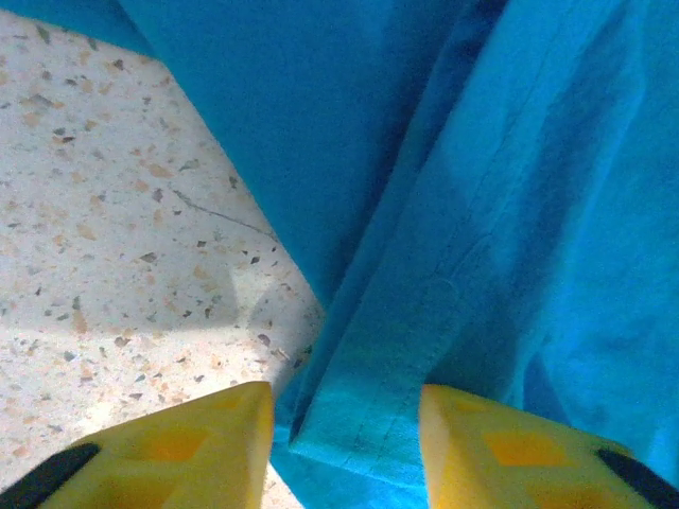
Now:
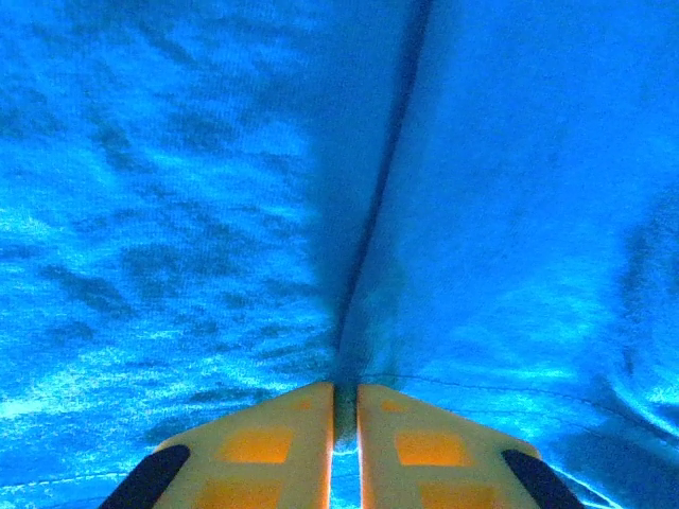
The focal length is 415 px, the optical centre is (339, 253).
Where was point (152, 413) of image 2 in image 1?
out of view
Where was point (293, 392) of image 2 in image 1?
on the gripper
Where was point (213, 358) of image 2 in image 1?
out of view
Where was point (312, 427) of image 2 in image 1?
on the gripper
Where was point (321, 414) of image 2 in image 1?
on the gripper
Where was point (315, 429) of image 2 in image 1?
on the gripper
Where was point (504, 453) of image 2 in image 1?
on the gripper
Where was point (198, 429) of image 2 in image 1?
on the gripper
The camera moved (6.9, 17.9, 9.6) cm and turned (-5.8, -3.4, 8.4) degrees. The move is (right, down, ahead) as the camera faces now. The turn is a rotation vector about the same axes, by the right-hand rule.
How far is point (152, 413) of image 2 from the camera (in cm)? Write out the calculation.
In image 1: out of view, so can't triangulate
Estimated depth ≈ 9.0 cm
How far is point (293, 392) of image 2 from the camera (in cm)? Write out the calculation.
In image 1: it moves with the camera, so can't triangulate
Estimated depth ≈ 8.3 cm
